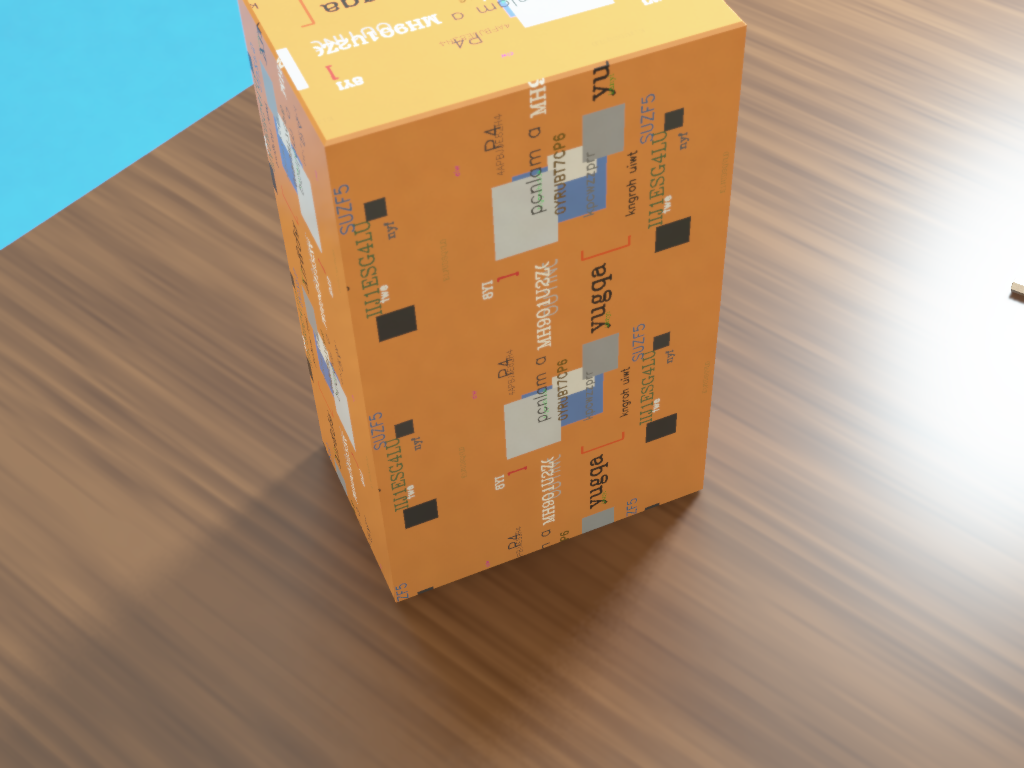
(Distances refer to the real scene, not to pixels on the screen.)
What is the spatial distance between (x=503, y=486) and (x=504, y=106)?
0.396 feet

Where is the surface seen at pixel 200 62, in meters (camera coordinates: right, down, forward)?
(-0.412, -0.425, 1.995)

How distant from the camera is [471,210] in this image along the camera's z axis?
32.4cm

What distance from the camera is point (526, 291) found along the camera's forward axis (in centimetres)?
34.8

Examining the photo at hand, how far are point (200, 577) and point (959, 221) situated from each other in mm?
276

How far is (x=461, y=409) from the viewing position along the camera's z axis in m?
0.367

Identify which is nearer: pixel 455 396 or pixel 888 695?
pixel 455 396

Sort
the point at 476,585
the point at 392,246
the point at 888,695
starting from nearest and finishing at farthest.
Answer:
the point at 392,246, the point at 888,695, the point at 476,585

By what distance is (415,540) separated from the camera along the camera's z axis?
395mm

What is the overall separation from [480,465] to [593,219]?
0.255 ft

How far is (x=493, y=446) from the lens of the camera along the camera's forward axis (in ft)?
1.253

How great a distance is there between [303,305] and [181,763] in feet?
0.396

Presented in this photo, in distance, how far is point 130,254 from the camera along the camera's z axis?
1.680 ft

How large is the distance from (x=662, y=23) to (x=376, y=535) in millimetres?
160

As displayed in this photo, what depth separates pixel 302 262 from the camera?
373 millimetres

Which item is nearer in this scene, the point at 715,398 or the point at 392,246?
the point at 392,246

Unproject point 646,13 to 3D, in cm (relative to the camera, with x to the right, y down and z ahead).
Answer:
(2.9, -7.9, 32.2)

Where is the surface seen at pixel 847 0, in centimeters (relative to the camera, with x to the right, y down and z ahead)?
(13.3, -15.3, 60.0)

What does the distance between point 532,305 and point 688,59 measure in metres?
0.068

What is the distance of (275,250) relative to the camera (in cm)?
51.1

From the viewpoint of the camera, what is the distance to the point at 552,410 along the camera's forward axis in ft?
1.252

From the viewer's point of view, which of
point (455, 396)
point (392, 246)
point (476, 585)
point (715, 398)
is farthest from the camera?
point (715, 398)

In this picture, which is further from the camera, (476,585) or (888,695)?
(476,585)
